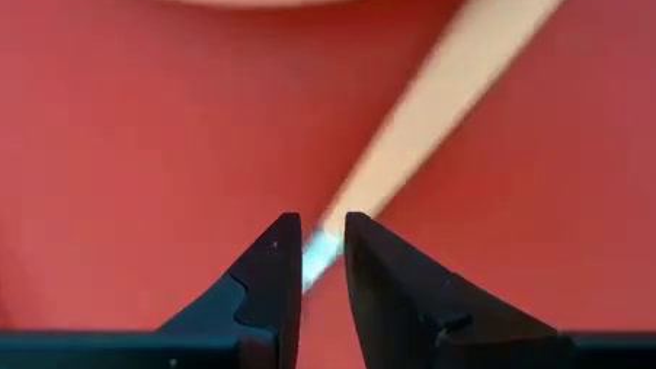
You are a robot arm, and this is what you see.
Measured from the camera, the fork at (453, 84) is 13 centimeters away.
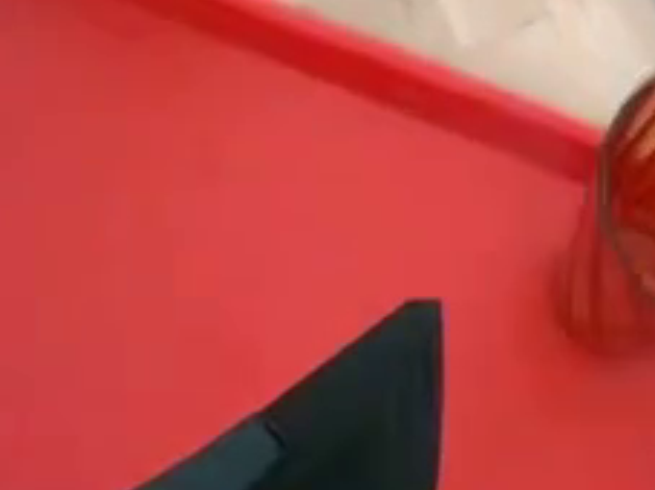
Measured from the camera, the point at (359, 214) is 43 centimeters away.
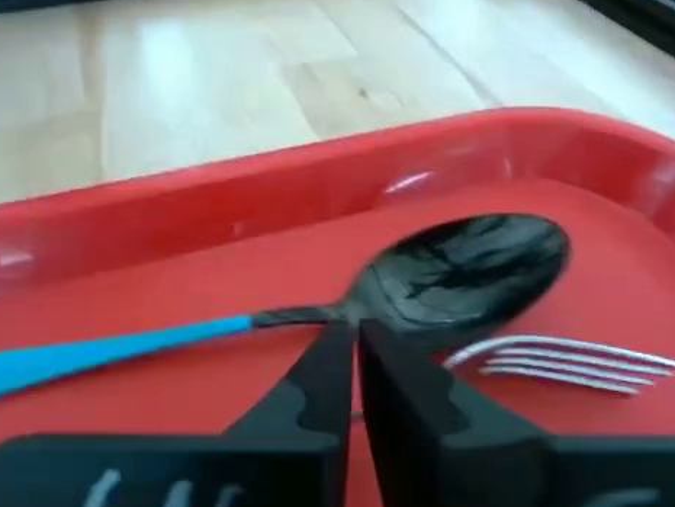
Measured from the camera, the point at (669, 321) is 15 centimeters away.
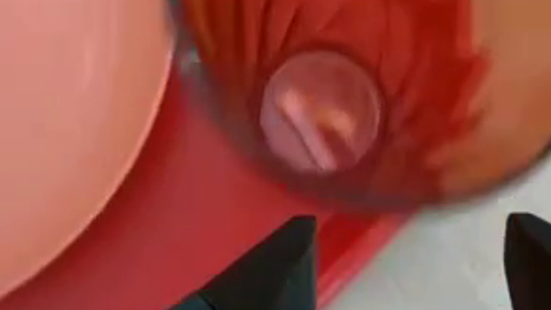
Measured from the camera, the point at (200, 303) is 7 centimeters away.
